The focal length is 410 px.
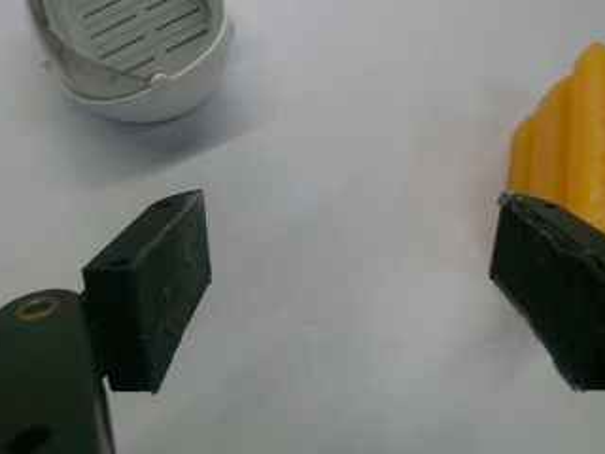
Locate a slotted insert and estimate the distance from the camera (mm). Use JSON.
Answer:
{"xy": [137, 48], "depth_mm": 214}

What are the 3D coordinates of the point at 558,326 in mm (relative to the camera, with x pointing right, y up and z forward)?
(51, -20, 79)

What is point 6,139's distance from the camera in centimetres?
22.3

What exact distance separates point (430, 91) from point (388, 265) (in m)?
0.125

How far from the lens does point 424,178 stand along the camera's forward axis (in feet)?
0.749

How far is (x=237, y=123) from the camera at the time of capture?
0.774ft

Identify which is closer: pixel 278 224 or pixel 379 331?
pixel 379 331

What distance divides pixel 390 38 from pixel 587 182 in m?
0.172

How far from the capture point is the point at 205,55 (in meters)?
0.189

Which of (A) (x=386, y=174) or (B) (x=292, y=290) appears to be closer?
(B) (x=292, y=290)

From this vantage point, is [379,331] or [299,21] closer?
[379,331]

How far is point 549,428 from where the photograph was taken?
0.573ft

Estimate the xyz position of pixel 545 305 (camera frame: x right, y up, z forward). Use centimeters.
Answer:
(5.1, -1.6, 8.3)

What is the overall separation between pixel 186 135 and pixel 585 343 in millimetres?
209

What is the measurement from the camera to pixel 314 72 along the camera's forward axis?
257mm

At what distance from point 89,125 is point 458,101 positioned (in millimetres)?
218

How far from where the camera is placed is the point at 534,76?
27.1 cm

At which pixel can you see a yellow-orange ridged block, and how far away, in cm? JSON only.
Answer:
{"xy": [594, 150], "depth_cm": 16.0}

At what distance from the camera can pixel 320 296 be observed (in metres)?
0.195
